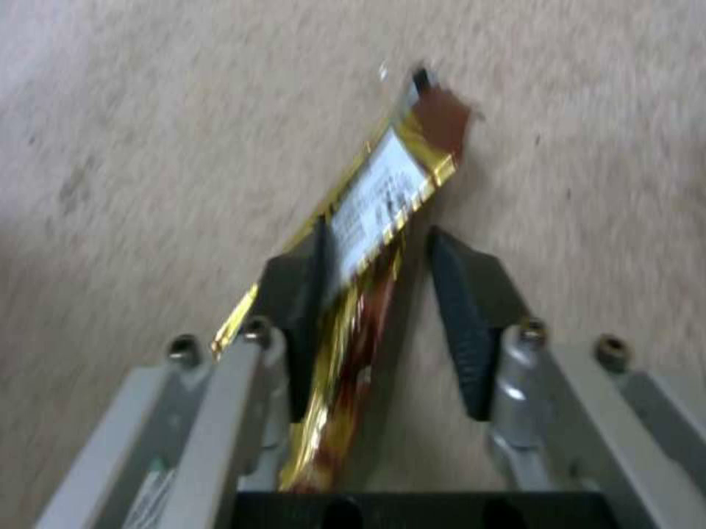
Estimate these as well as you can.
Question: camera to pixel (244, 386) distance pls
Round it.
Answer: 7 cm

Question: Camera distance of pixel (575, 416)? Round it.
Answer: 7 cm

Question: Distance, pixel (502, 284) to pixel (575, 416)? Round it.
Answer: 3 cm

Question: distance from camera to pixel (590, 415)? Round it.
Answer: 6 cm

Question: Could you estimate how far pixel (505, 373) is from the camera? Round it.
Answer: 8 cm

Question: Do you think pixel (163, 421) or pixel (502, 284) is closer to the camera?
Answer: pixel (163, 421)

